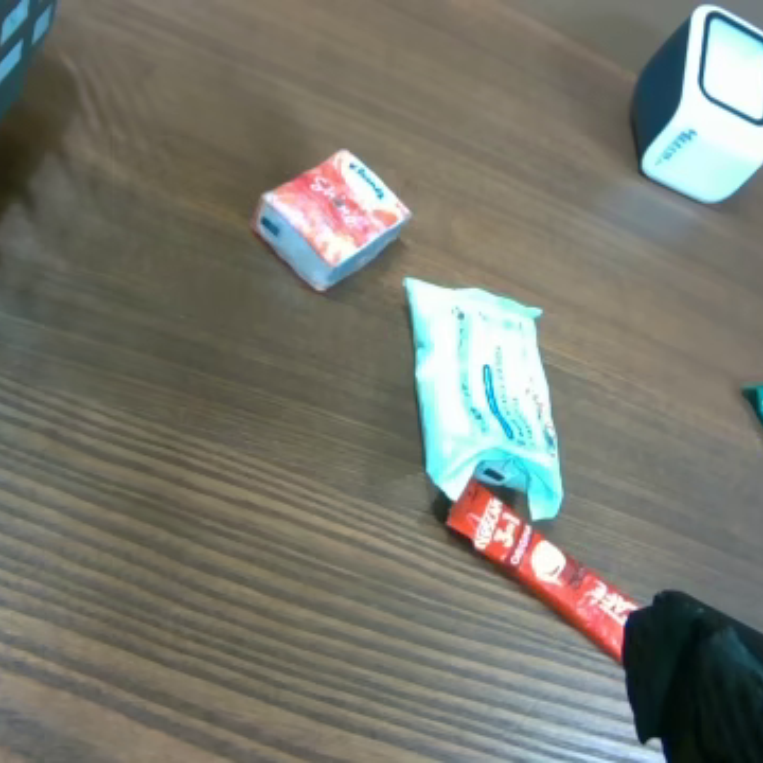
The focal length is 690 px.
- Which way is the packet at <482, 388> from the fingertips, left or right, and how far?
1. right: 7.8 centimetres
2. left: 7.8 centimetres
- 1. right: 7.8 centimetres
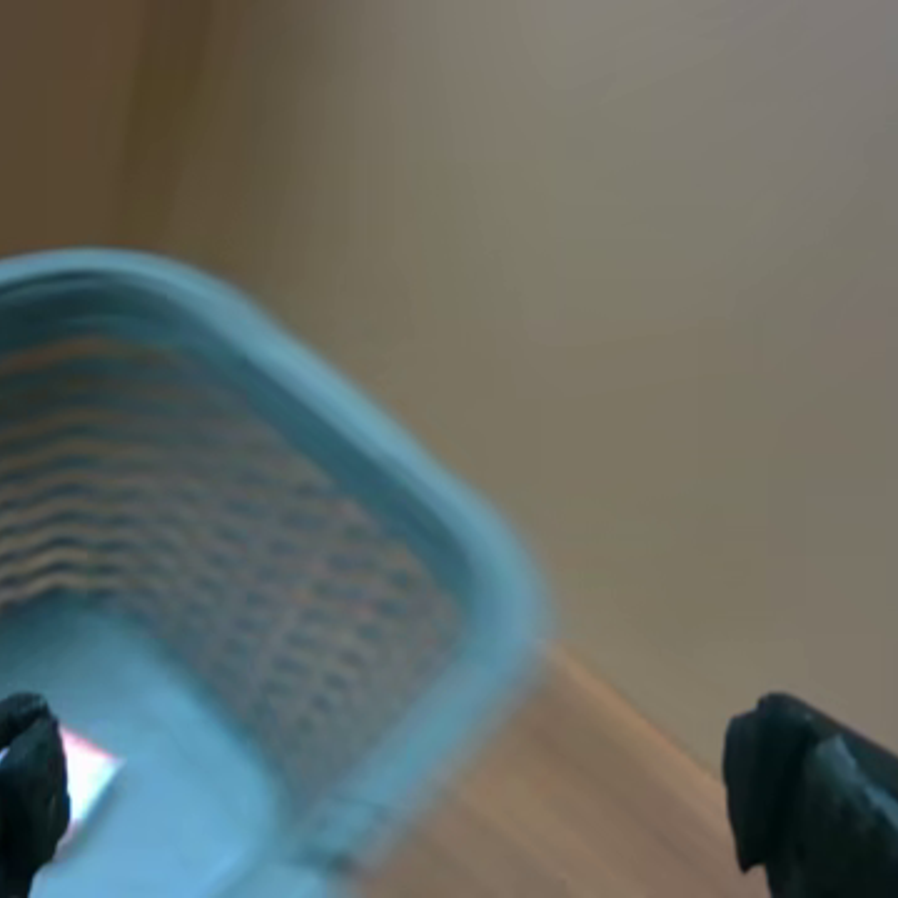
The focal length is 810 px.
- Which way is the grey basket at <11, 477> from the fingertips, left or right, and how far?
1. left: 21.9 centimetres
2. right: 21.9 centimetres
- 1. left: 21.9 centimetres
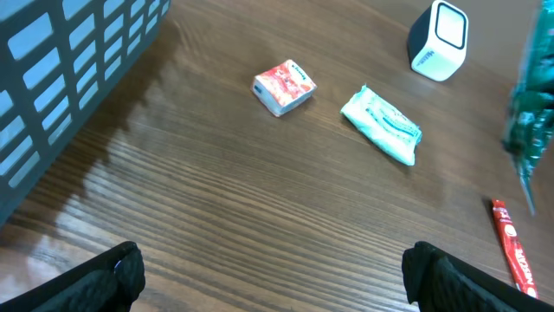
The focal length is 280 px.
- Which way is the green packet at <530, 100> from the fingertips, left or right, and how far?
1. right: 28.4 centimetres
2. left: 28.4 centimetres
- 1. right: 28.4 centimetres
